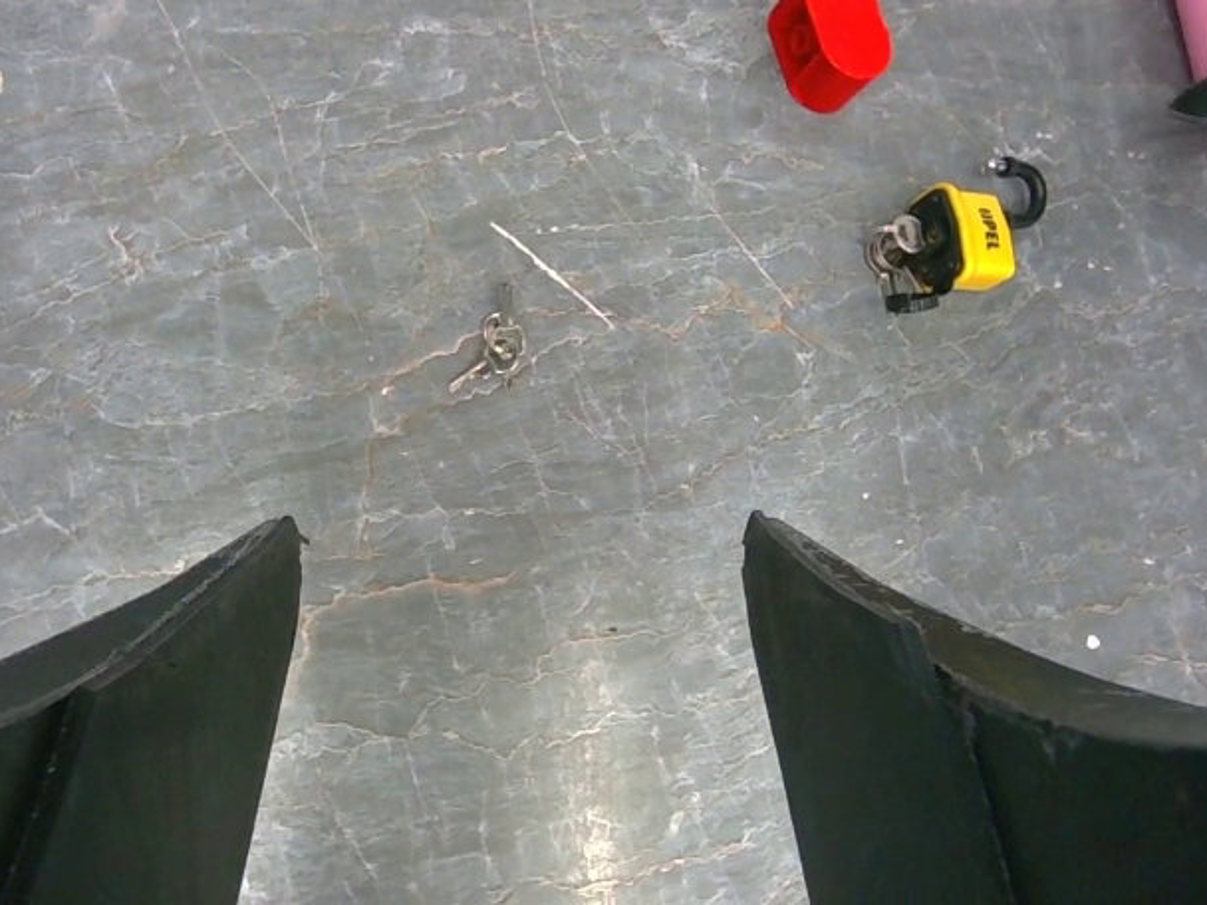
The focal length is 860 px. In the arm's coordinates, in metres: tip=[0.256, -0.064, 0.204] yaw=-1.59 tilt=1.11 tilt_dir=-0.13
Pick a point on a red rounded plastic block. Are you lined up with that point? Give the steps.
Red rounded plastic block: at (828, 32)
Spot straight below the gripper: (417, 586)
Offset right in the image ≈ 0.176 m
Offset up in the image ≈ 0.249 m
Image right, in the arm's axes = (cos(yaw), sin(yaw)) = (cos(-1.59), sin(-1.59)) = (-0.019, -1.000)
Image up, in the arm's axes = (-sin(yaw), cos(yaw)) = (1.000, -0.019)
Move = offset right · image right + offset up · image up = 0.176 · (-0.019, -1.000) + 0.249 · (1.000, -0.019) = (0.246, -0.181) m
Goal = tip + move = (0.256, -0.064) + (0.246, -0.181) = (0.502, -0.245) m
Distance to move = √(0.246² + (-0.181)²) = 0.305 m
Lined up (within 0.02 m)? 0.305 ≥ 0.02, so no
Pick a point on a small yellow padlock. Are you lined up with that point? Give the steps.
Small yellow padlock: at (967, 237)
Spot straight below the gripper: (417, 586)
Offset right in the image ≈ 0.243 m
Offset up in the image ≈ 0.159 m
Image right, in the arm's axes = (cos(yaw), sin(yaw)) = (cos(-1.59), sin(-1.59)) = (-0.019, -1.000)
Image up, in the arm's axes = (-sin(yaw), cos(yaw)) = (1.000, -0.019)
Move = offset right · image right + offset up · image up = 0.243 · (-0.019, -1.000) + 0.159 · (1.000, -0.019) = (0.154, -0.246) m
Goal = tip + move = (0.256, -0.064) + (0.154, -0.246) = (0.410, -0.310) m
Distance to move = √(0.154² + (-0.246)²) = 0.290 m
Lined up (within 0.02 m)? 0.290 ≥ 0.02, so no
